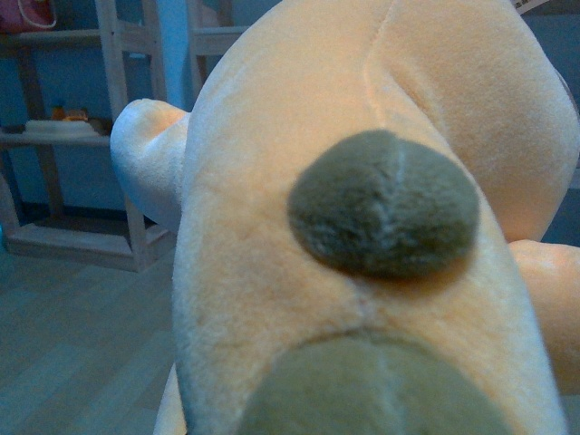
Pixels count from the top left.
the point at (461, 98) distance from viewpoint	8.3cm
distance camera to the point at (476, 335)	6.2cm
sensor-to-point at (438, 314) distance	6.2cm
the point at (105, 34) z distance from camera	95.3cm
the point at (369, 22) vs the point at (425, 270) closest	the point at (425, 270)
